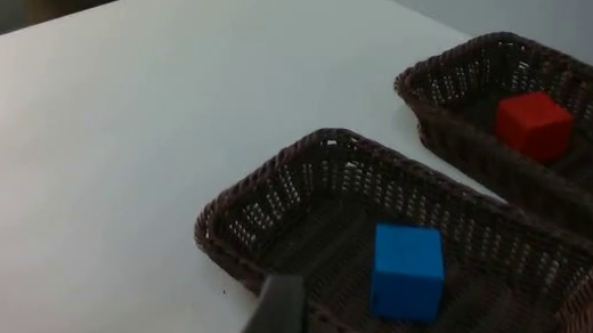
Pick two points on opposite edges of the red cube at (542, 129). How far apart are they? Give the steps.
Physical size ≈ 7.6 cm
Opposite edges: (499, 103), (568, 144)
Size in the image = √((568 − 499)² + (144 − 103)²) = 80 px
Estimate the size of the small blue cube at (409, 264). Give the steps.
Physical size ≈ 6.8 cm
Opposite edges: (405, 318), (412, 227)
Size in the image = √((412 − 405)² + (318 − 227)²) = 91 px
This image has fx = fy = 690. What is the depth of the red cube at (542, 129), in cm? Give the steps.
Distance from the camera = focal length × physical size ÷ size in the image = 690 × 7.6 ÷ 80 = 65.5 cm
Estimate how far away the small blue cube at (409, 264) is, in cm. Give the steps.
Distance from the camera = focal length × physical size ÷ size in the image = 690 × 6.8 ÷ 91 = 51.6 cm
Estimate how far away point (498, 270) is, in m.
0.565
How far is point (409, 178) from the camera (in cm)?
60.4
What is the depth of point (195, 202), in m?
0.657
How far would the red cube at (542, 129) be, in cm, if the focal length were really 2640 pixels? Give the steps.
Distance from the camera = focal length × physical size ÷ size in the image = 2640 × 7.6 ÷ 80 = 250.8 cm
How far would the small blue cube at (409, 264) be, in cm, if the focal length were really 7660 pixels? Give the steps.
Distance from the camera = focal length × physical size ÷ size in the image = 7660 × 6.8 ÷ 91 = 572.4 cm
